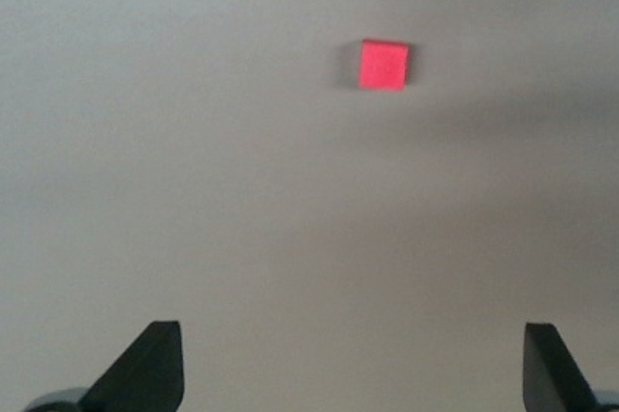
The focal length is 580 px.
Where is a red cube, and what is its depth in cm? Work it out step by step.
Location: (381, 59)
Edges: (382, 88), (385, 40)
Apparent size = √((385 - 382)² + (88 - 40)²) = 48 px
Real size ≈ 3.7 cm
Depth = focal length · real size / apparent size = 580 · 3.7 / 48 = 44.7 cm
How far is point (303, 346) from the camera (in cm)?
55.0
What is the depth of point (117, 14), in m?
0.456
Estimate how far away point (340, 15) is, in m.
0.472
